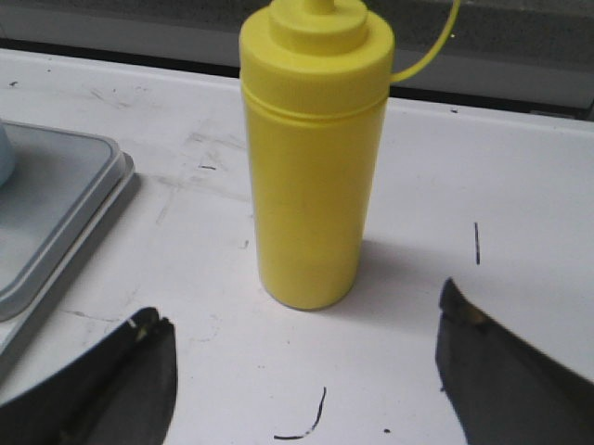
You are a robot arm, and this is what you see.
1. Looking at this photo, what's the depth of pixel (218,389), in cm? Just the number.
24.3
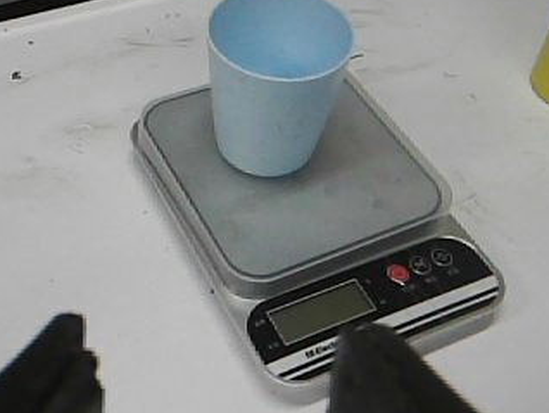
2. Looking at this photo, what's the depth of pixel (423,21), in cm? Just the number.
64.1
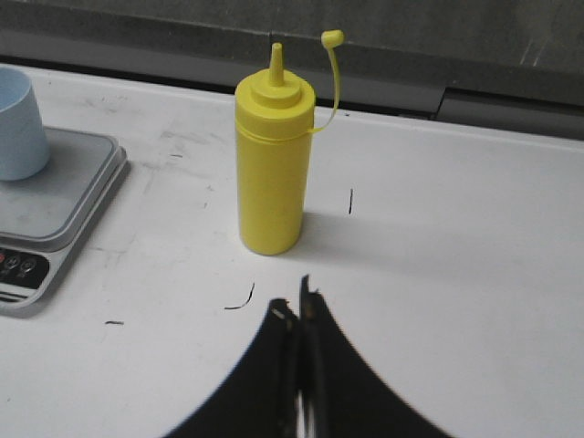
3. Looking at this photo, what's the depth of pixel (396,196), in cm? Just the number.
50.3
